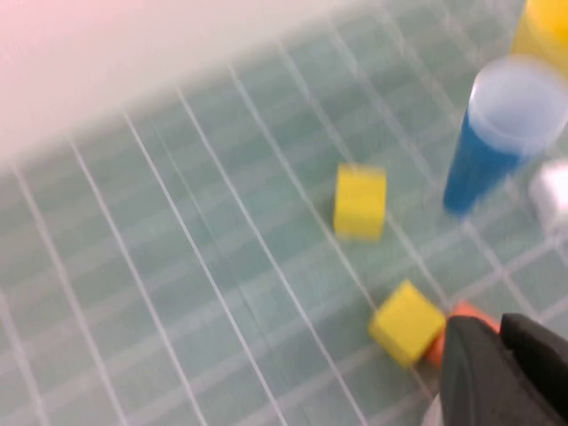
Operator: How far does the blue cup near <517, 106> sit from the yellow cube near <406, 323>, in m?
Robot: Somewhere around 0.166 metres.
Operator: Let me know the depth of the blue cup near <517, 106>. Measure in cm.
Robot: Somewhere near 35.8 centimetres.
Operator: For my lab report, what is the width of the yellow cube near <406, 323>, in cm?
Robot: Approximately 4.9 centimetres.
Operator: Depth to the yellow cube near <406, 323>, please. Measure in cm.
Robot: The yellow cube near <406, 323> sits about 39.1 centimetres away.
